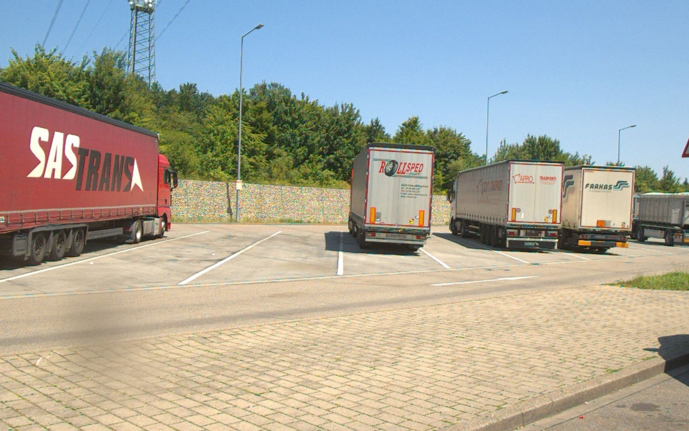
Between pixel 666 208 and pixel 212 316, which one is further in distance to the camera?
pixel 666 208

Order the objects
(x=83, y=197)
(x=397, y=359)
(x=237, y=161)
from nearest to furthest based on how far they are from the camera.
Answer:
1. (x=397, y=359)
2. (x=83, y=197)
3. (x=237, y=161)

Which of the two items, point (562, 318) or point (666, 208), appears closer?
point (562, 318)

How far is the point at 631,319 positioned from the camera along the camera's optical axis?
10.2 metres

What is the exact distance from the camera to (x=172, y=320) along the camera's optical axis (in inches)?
391

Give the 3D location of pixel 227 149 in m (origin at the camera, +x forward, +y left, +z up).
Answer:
(51.14, 8.43, 4.53)

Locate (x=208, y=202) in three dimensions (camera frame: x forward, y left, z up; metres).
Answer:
(47.16, 9.09, 0.80)

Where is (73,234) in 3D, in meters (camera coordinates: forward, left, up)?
(19.96, 7.63, -0.52)

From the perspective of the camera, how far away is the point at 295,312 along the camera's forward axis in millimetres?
10984

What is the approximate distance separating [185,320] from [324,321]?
86.2 inches

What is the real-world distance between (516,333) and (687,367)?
197 centimetres

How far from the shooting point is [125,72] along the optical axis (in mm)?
45752

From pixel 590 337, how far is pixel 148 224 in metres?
21.3

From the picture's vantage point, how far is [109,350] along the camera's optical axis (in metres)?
6.93

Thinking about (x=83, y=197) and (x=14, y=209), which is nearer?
(x=14, y=209)

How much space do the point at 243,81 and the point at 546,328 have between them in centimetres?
4112

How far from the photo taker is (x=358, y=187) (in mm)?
32644

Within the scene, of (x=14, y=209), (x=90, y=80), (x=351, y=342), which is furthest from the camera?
(x=90, y=80)

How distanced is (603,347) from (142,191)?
21.1 m

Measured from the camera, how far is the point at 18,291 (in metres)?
13.4

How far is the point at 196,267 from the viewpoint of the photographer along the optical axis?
18893mm

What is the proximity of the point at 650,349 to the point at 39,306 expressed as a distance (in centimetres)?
912

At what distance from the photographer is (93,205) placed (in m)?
21.2
